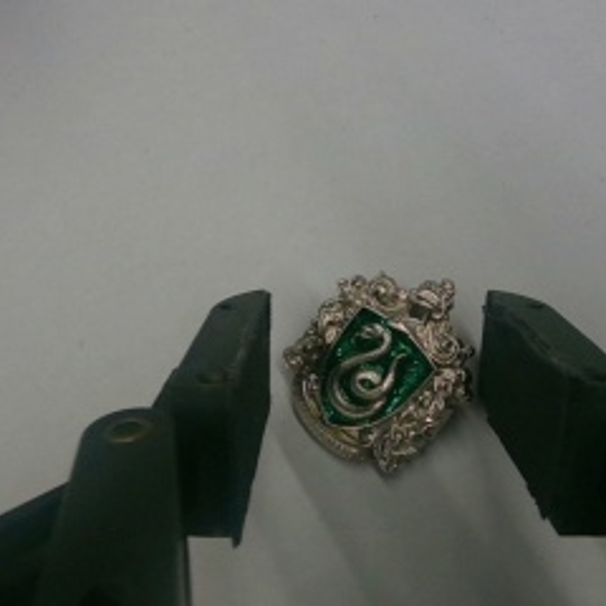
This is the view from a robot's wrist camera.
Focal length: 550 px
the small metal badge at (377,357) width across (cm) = 3
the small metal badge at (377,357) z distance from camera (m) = 0.10
